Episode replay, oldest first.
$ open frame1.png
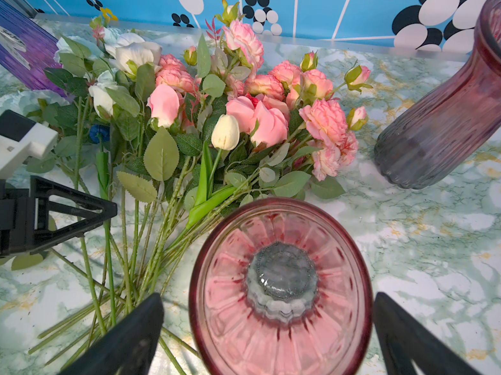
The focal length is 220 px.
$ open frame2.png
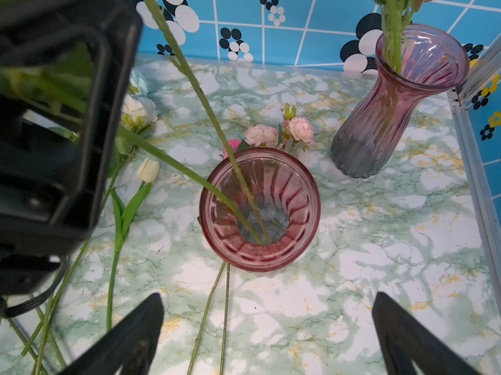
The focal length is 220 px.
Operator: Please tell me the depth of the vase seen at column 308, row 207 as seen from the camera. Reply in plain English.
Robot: From where the picture was taken, the vase seen at column 308, row 207 is about 17.5 cm away.
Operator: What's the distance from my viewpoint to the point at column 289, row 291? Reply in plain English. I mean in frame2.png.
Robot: Looking through the camera, the point at column 289, row 291 is about 34.3 cm away.
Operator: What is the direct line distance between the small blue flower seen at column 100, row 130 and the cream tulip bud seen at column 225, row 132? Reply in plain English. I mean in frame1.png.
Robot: Straight-line distance, the small blue flower seen at column 100, row 130 to the cream tulip bud seen at column 225, row 132: 27.6 cm.
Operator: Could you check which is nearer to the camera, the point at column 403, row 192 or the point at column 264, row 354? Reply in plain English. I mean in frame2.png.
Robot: Of the point at column 403, row 192 and the point at column 264, row 354, the camera is closer to the point at column 264, row 354.
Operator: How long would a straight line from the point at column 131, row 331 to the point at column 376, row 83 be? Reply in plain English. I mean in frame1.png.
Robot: Measured point to point, the point at column 131, row 331 and the point at column 376, row 83 are 48.2 cm apart.
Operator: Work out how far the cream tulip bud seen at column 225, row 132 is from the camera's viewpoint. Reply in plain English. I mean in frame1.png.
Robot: The cream tulip bud seen at column 225, row 132 appears at a camera distance of 28.4 cm.
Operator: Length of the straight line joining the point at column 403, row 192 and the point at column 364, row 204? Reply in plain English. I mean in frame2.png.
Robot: The direct distance between the point at column 403, row 192 and the point at column 364, row 204 works out to 8.0 cm.
